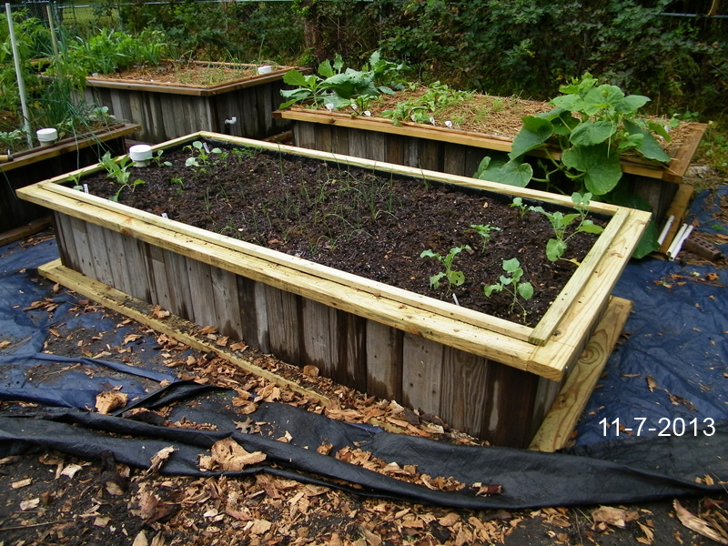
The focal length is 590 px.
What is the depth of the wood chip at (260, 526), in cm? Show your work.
Endpoints: (250, 527), (271, 527)
True span ≈ 5.6 cm
Apparent span = 271 − 250 = 21 px
Depth = focal length × true span / apparent span = 590 × 5.6 / 21 = 157.3 cm
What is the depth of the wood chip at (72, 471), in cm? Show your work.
Endpoints: (60, 474), (82, 467)
True span ≈ 6.8 cm
Apparent span = √((82 − 60)² + (474 − 467)²) = 23 px
Depth = focal length × true span / apparent span = 590 × 6.8 / 23 = 174.4 cm
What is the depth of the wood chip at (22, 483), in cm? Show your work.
Endpoints: (11, 486), (32, 480)
True span ≈ 6.6 cm
Apparent span = √((32 − 11)² + (486 − 480)²) = 22 px
Depth = focal length × true span / apparent span = 590 × 6.6 / 22 = 177.0 cm
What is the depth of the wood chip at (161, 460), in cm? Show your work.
Endpoints: (171, 445), (147, 475)
True span ≈ 11.4 cm
Apparent span = √((171 − 147)² + (475 − 445)²) = 38 px
Depth = focal length × true span / apparent span = 590 × 11.4 / 38 = 177.0 cm
